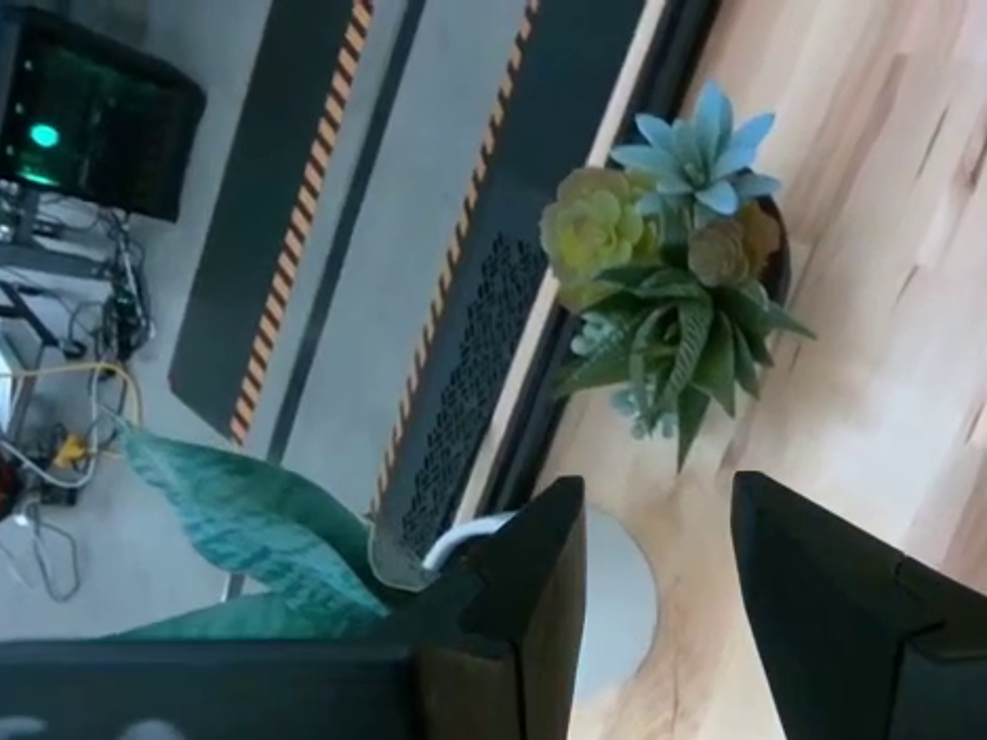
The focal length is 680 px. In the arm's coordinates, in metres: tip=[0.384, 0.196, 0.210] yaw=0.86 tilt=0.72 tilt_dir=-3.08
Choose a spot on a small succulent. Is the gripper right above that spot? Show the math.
Small succulent: pixel (697, 156)
Spot straight below the gripper: (884, 490)
Gap right in the picture ≈ -0.043 m
Gap up in the picture ≈ 0.123 m
Picture right, in the arm's axes = (cos(yaw), sin(yaw)) = (cos(0.86), sin(0.86)) = (0.652, 0.758)
Picture up, in the arm's axes = (-sin(yaw), cos(yaw)) = (-0.758, 0.652)
Move = gap right × picture right + gap up × picture up = -0.043 × (0.652, 0.758) + 0.123 × (-0.758, 0.652) = (-0.121, 0.048) m
Target = tip + move = (0.384, 0.196) + (-0.121, 0.048) = (0.263, 0.244) m
Length of the move = √((-0.121)² + 0.048²) = 0.130 m
Lined up (within 0.02 m)? 0.130 ≥ 0.02, so no
